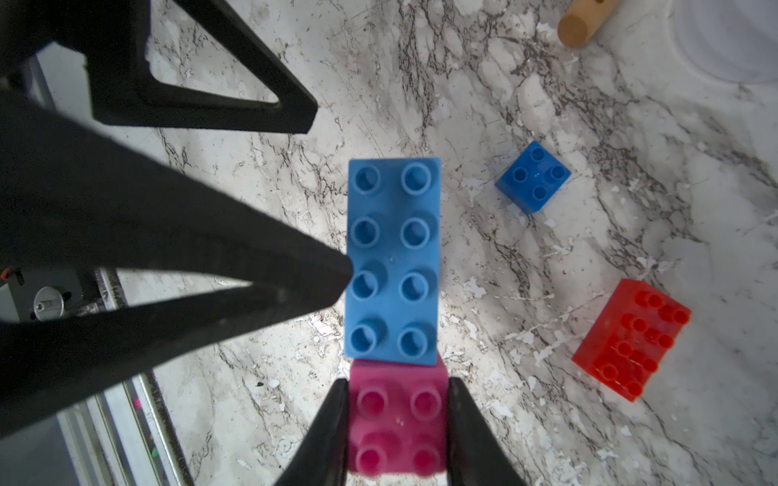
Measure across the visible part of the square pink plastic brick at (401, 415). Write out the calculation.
Physical span ≈ 2.8 cm
Edges: (349, 414), (446, 416)
Apparent span = sqrt((446 - 349)^2 + (416 - 414)^2) = 97 px
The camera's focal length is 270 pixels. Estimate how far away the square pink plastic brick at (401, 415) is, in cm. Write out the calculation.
Depth = focal length * physical span / apparent span = 270 * 2.8 / 97 = 7.8 cm
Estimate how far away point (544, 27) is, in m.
0.196
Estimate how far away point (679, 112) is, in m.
0.184
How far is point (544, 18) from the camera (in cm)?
19.6
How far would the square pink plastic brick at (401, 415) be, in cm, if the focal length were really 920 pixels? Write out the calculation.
Depth = focal length * physical span / apparent span = 920 * 2.8 / 97 = 26.6 cm
